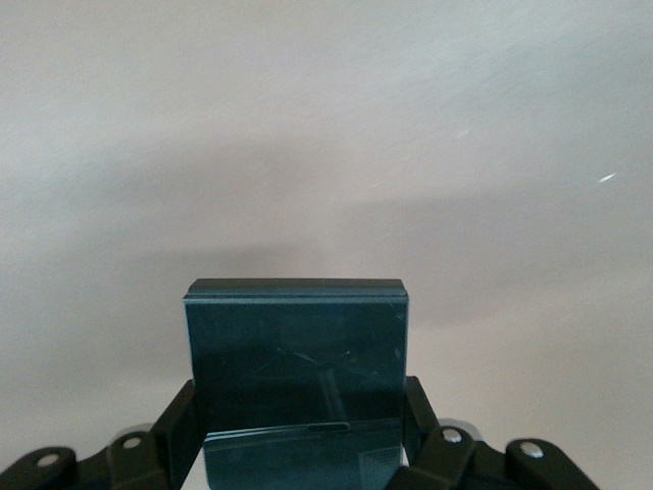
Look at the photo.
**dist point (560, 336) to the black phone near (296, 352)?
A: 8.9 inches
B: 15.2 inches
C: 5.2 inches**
A

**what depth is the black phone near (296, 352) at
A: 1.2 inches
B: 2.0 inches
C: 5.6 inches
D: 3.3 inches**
C

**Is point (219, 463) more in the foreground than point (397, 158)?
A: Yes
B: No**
A

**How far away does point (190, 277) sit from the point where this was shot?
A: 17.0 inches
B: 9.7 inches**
B

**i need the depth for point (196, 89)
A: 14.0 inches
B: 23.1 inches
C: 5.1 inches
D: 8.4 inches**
D

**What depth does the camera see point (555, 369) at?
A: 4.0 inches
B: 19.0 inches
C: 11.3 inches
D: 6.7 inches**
C

